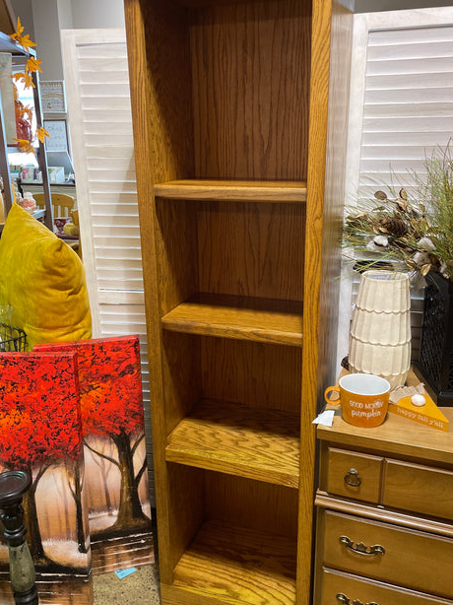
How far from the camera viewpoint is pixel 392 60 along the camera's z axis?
4.77 ft

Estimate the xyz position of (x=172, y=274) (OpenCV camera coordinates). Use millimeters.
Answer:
(-157, -83, 1531)

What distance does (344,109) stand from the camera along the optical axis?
4.58 feet

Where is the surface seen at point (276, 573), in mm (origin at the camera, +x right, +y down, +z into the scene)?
(161, 874, 1690)

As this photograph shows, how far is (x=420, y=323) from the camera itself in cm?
161

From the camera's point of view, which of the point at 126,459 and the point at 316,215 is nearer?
the point at 316,215

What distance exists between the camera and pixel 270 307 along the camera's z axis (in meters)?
1.56

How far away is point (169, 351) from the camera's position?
60.8 inches

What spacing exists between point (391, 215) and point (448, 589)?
95cm

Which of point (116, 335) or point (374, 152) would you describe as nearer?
point (374, 152)

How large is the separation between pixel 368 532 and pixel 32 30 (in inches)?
256

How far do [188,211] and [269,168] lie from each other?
0.28 m

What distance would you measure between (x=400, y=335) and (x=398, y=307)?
75 mm

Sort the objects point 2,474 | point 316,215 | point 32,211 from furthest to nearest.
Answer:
point 32,211 > point 2,474 > point 316,215

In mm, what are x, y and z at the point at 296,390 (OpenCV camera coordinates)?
(231, 289, 1711)

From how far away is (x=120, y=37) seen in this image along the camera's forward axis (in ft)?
5.36

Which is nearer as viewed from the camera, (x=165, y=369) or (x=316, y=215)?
(x=316, y=215)

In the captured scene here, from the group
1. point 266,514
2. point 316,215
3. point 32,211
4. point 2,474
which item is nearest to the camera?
point 316,215

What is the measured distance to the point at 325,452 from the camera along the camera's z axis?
51.3 inches

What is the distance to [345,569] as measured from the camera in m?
1.36

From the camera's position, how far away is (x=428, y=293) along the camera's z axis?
1447 millimetres

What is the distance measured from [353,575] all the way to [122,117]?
1525 mm

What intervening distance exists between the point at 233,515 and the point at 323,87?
4.96 feet
